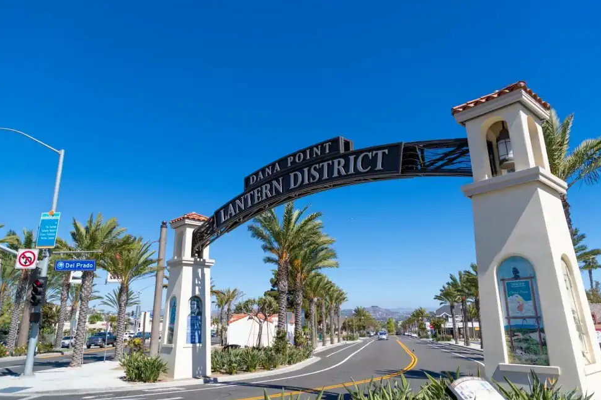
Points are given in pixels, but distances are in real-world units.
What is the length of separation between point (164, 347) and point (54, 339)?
34766mm

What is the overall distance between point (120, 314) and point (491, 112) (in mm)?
25076

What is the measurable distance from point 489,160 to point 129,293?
25.6 metres

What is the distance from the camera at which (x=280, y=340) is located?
23786 millimetres

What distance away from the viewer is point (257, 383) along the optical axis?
15.8 metres

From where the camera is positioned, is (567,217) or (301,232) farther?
(301,232)

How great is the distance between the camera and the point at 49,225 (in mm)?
17045

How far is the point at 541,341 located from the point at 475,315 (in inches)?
2595

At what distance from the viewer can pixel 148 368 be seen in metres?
15.3

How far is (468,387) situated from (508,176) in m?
3.93

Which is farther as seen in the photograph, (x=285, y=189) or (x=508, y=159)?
(x=285, y=189)

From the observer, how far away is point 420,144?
387 inches

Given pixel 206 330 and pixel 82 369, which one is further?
pixel 82 369

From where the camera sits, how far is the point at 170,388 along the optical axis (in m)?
14.1

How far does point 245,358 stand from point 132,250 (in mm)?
10970

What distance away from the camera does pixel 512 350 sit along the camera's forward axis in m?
6.77

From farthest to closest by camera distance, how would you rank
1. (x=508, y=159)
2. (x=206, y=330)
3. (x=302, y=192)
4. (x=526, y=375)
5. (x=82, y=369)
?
(x=82, y=369)
(x=206, y=330)
(x=302, y=192)
(x=508, y=159)
(x=526, y=375)

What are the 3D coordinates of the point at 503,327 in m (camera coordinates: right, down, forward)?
(3.66, 2.31, 6.88)

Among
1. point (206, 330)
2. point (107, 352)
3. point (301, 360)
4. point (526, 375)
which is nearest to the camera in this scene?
point (526, 375)

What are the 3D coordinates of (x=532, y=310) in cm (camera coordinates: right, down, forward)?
(405, 193, 666)

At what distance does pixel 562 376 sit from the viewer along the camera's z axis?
621cm

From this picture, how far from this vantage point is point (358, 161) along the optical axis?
11111 millimetres

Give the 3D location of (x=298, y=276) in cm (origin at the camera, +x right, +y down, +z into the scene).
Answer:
(-22, 669, 3338)
